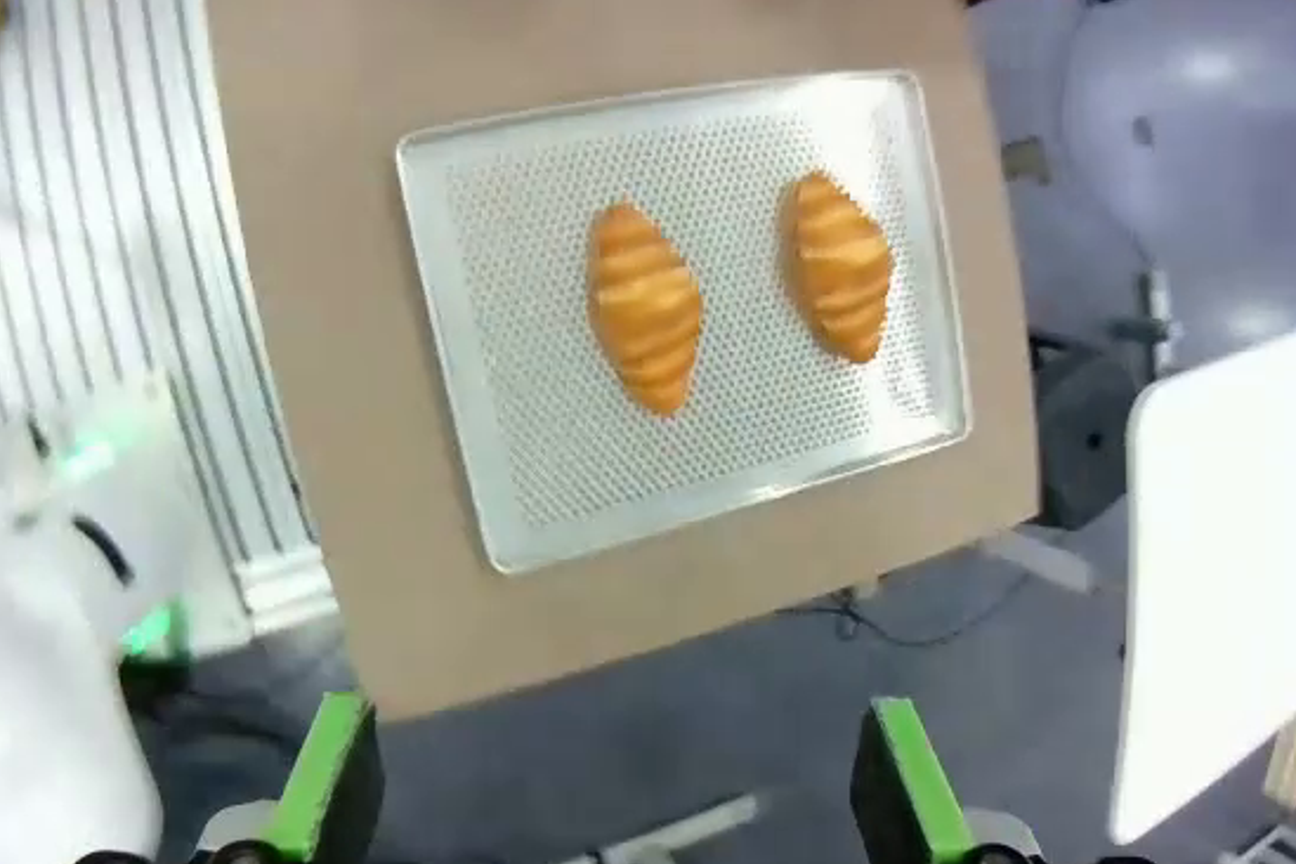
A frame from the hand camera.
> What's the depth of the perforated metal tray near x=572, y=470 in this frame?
It's 59.7 cm away.
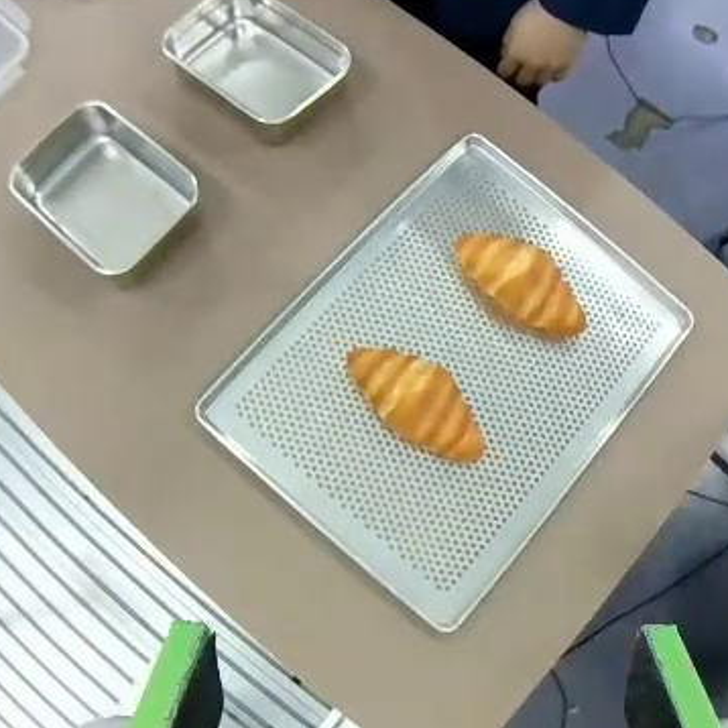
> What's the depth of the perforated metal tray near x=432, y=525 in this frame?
It's 65.8 cm away.
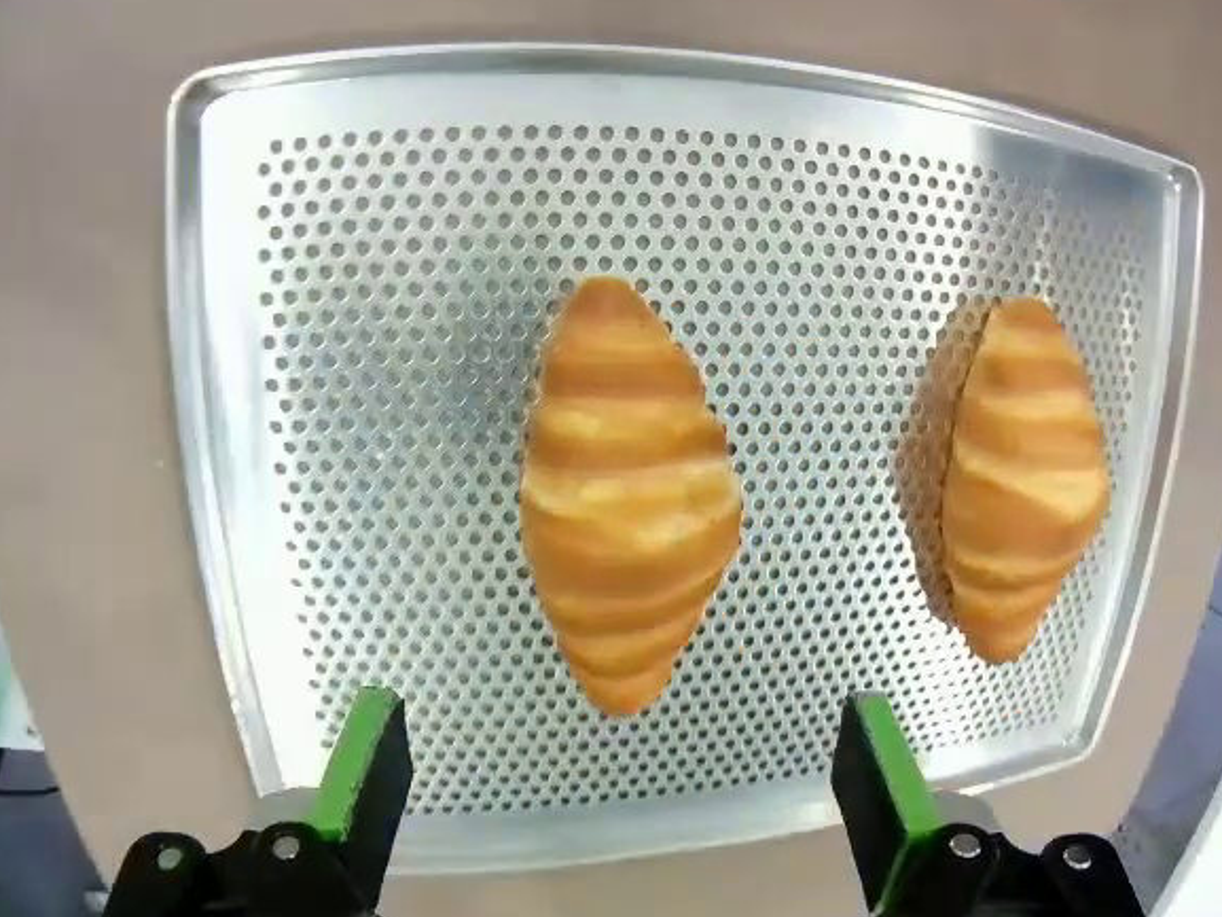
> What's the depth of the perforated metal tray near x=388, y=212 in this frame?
It's 21.9 cm away.
